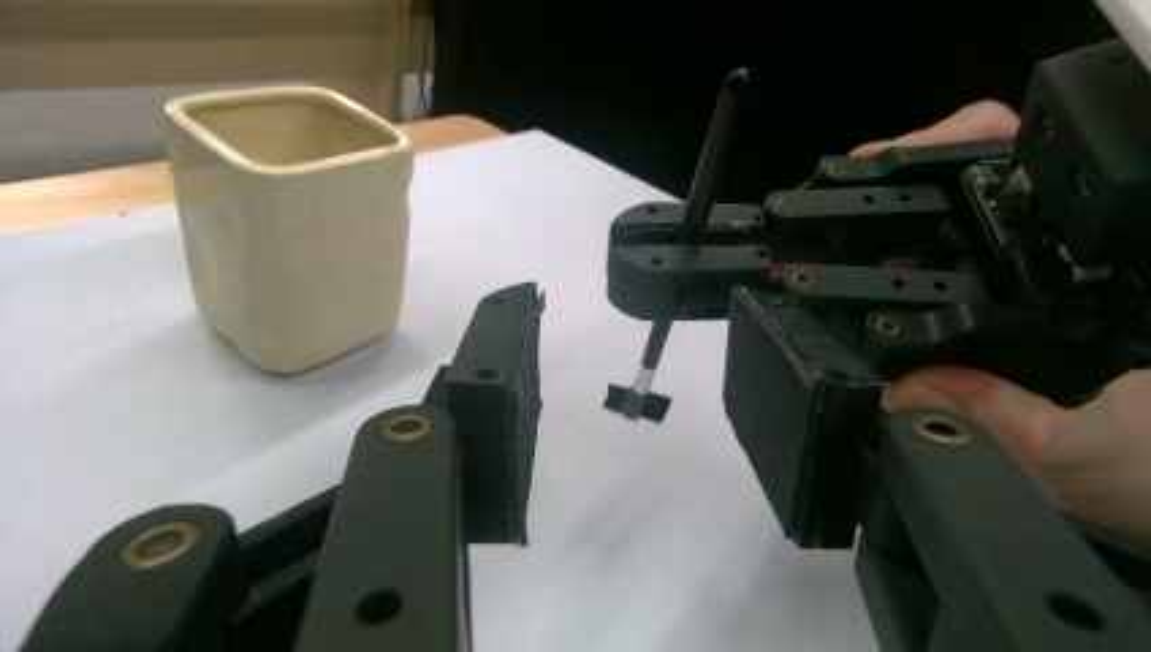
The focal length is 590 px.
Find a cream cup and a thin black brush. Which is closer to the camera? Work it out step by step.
Cream cup: pixel (291, 215), depth ~ 22.7 cm
Thin black brush: pixel (715, 153), depth ~ 15.1 cm
Comparison: 15.1 < 22.7
Closer to the camera: thin black brush
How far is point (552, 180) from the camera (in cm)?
53.6
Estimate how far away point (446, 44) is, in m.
1.441
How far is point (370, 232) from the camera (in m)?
0.262
